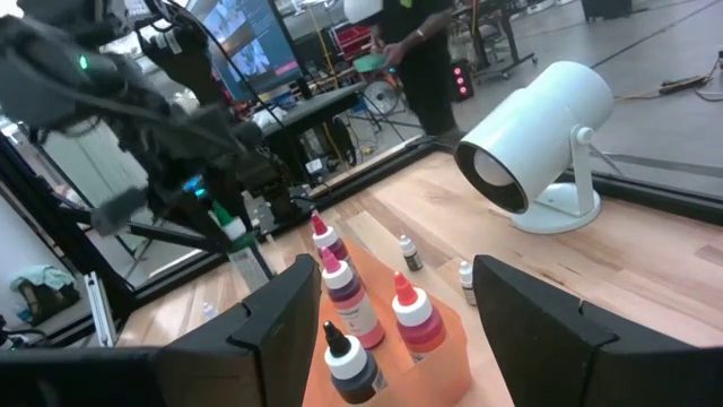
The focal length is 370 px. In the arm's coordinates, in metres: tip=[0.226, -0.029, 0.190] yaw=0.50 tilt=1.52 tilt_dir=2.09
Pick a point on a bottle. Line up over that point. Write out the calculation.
Bottle: at (357, 377)
Where the gripper would land: below the image
Offset right in the image ≈ -0.063 m
Offset up in the image ≈ 0.091 m
Image right, in the arm's axes = (cos(yaw), sin(yaw)) = (cos(0.50), sin(0.50)) = (0.878, 0.479)
Image up, in the arm's axes = (-sin(yaw), cos(yaw)) = (-0.479, 0.878)
Move = offset right × image right + offset up × image up = -0.063 × (0.878, 0.479) + 0.091 × (-0.479, 0.878) = (-0.099, 0.050) m
Target = tip + move = (0.226, -0.029) + (-0.099, 0.050) = (0.127, 0.021) m
Distance to move = √((-0.099)² + 0.050²) = 0.111 m
Lined up to begin with (within 0.02 m)? 0.111 ≥ 0.02, so no
